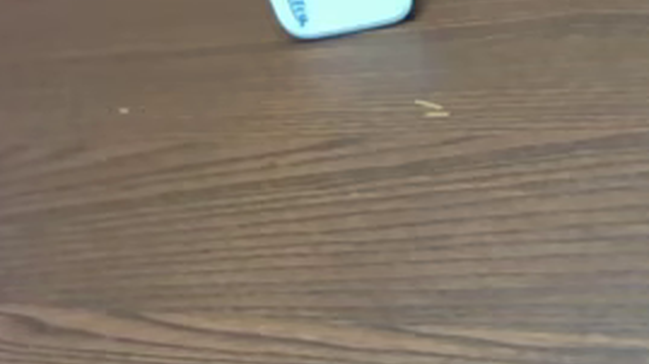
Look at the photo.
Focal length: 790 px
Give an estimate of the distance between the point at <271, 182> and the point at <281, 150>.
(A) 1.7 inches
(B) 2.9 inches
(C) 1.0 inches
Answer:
(C) 1.0 inches
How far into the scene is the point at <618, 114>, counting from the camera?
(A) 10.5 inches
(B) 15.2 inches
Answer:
(B) 15.2 inches
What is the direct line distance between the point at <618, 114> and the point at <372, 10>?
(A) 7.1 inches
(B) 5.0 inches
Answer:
(A) 7.1 inches
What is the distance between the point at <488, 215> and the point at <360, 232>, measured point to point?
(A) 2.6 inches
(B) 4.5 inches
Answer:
(A) 2.6 inches
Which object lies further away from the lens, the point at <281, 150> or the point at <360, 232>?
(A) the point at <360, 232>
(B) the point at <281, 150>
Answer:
(B) the point at <281, 150>
